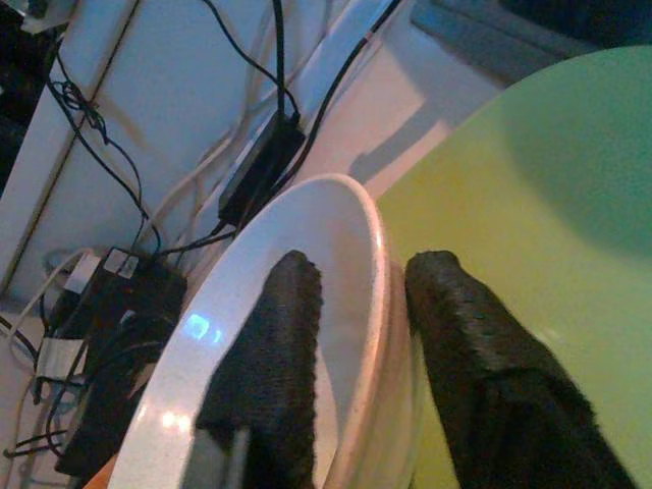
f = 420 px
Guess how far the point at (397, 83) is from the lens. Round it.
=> 31 centimetres.
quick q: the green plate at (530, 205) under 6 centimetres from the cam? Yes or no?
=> No.
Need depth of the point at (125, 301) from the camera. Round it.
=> 47 centimetres.
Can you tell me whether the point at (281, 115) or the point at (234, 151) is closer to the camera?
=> The point at (281, 115).
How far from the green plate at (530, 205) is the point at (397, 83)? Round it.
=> 21 centimetres.
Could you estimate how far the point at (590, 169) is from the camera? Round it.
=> 13 centimetres.
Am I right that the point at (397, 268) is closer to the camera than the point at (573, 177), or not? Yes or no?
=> Yes.
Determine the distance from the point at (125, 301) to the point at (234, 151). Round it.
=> 21 centimetres.
